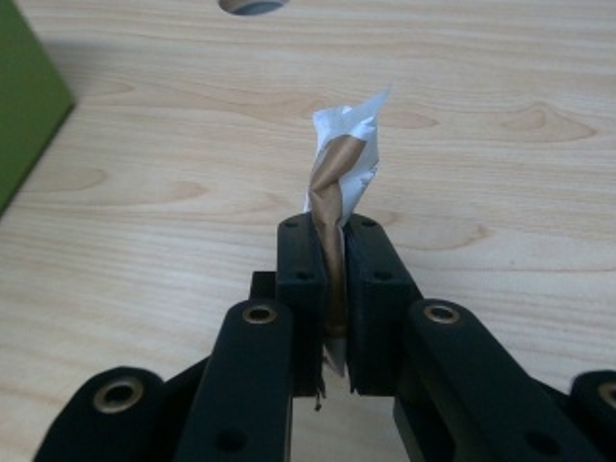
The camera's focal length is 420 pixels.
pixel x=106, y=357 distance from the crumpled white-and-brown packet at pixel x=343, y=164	4.3 inches
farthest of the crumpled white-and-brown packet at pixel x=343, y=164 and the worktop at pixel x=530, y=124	The worktop
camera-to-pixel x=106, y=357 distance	5.6 inches
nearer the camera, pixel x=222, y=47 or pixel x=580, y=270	Pixel x=580, y=270
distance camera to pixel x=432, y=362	2.6 inches
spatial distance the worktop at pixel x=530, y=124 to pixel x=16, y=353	9.1 inches
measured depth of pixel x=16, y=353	5.7 inches
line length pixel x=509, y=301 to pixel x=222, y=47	8.0 inches
